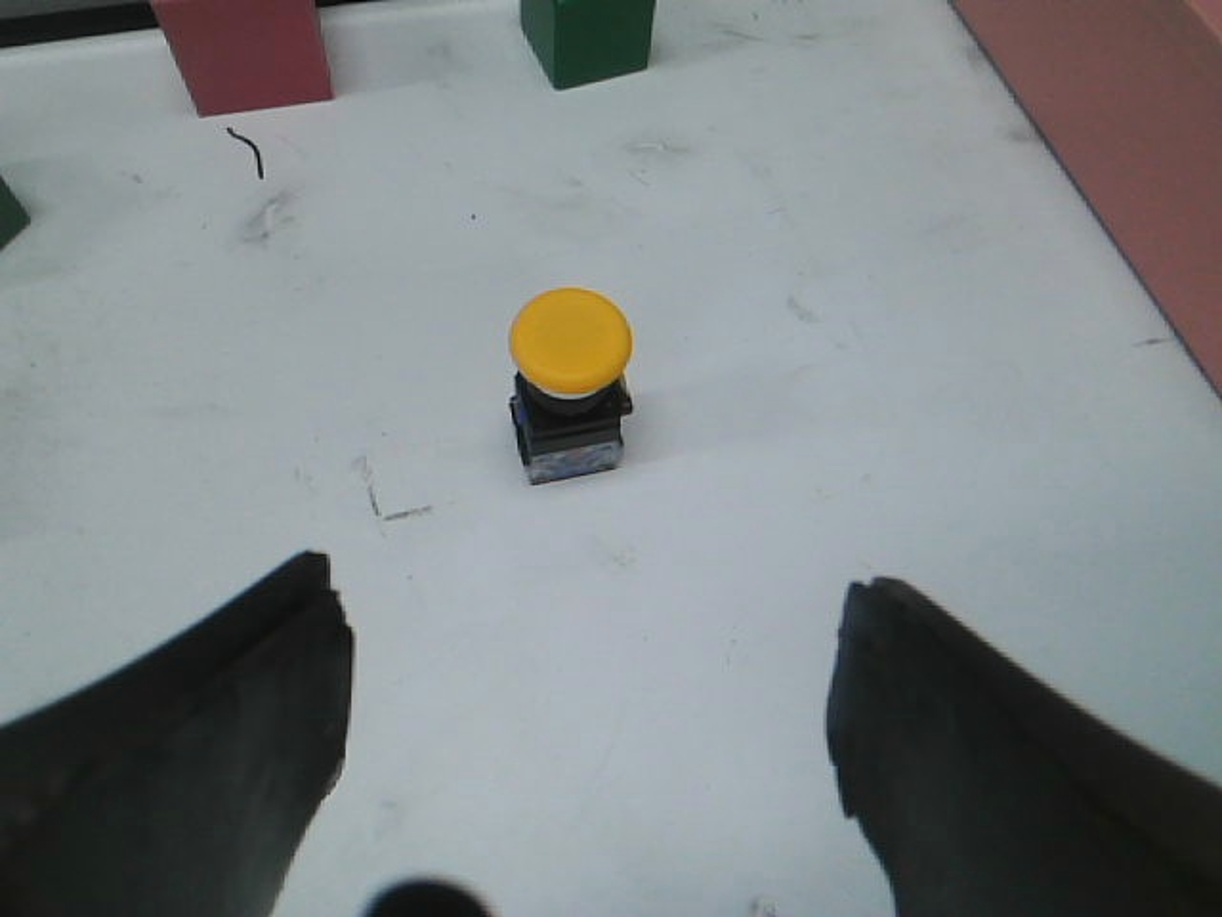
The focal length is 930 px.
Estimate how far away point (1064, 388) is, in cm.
37.9
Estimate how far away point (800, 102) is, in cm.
45.1
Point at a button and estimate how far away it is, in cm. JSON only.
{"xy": [571, 384], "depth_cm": 28.3}
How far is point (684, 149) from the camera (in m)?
0.43
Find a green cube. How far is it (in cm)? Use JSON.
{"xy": [587, 37], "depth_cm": 42.4}
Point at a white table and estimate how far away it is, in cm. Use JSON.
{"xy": [804, 495], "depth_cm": 34.9}
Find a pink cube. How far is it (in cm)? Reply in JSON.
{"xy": [243, 48], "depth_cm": 39.6}
